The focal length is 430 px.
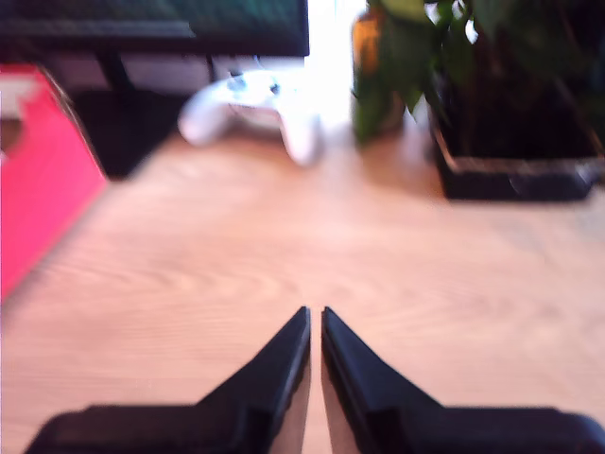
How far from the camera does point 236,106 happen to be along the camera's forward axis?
448 mm

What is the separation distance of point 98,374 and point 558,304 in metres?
0.307

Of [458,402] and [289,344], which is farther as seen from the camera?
[458,402]

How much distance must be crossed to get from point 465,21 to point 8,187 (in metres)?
0.361

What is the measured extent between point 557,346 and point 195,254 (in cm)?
26.6

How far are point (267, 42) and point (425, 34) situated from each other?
12.1cm

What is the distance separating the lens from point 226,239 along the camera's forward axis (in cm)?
36.3

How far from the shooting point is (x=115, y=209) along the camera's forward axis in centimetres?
40.3

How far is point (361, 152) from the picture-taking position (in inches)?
17.54

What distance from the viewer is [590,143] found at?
0.365 metres

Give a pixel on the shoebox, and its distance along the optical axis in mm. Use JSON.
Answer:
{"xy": [38, 170], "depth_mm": 341}

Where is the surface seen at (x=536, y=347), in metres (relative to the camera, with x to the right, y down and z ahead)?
(0.143, 0.076, 0.271)

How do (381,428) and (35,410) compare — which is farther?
(35,410)

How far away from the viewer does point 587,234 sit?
13.36 inches

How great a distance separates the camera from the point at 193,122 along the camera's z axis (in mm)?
462

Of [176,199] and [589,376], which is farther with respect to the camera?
[176,199]

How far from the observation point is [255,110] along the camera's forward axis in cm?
44.3

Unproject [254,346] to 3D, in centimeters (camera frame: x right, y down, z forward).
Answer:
(-3.5, 7.9, 28.5)
